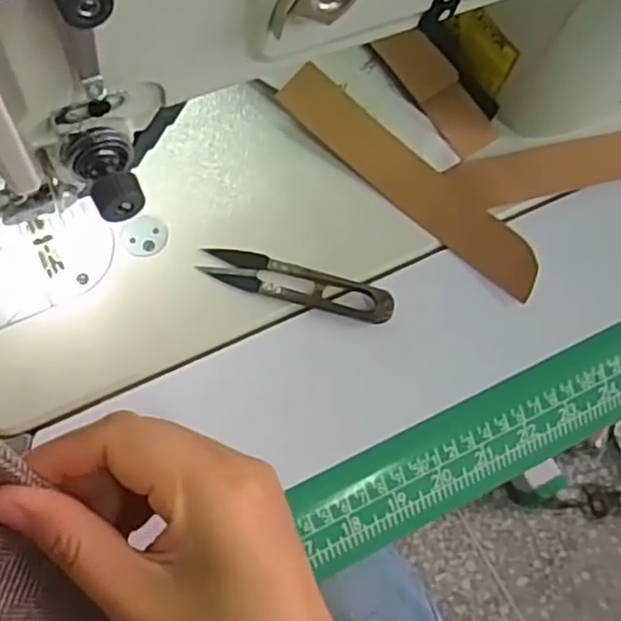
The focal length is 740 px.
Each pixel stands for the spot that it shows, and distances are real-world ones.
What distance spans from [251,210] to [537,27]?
0.564ft

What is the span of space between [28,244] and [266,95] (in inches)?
6.08

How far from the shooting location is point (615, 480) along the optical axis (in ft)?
3.69

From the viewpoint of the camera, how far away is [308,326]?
37.6 cm

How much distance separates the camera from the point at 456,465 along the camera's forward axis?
1.202ft

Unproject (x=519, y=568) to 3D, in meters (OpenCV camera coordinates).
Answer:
(0.293, 0.365, 1.067)

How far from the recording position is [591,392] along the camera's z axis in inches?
15.19

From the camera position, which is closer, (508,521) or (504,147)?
(504,147)

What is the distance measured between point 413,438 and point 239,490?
149 mm

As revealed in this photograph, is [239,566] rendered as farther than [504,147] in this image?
No

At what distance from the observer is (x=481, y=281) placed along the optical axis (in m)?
0.39

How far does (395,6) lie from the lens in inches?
10.43

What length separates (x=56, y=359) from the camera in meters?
0.36

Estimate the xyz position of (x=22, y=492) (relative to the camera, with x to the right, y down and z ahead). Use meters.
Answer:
(-0.091, 0.057, 0.228)

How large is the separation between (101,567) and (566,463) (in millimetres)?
1010

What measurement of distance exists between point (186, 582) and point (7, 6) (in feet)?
0.58

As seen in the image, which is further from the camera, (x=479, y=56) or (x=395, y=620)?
(x=395, y=620)

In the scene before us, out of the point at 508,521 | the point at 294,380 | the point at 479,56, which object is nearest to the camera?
the point at 294,380

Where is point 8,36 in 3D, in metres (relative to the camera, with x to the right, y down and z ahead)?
(-0.087, -0.079, 0.207)

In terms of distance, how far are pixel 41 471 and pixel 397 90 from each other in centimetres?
29.0

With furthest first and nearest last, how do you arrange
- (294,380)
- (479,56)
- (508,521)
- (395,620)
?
1. (508,521)
2. (395,620)
3. (479,56)
4. (294,380)

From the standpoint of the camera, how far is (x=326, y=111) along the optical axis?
1.361 feet

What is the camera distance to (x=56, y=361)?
1.189 ft
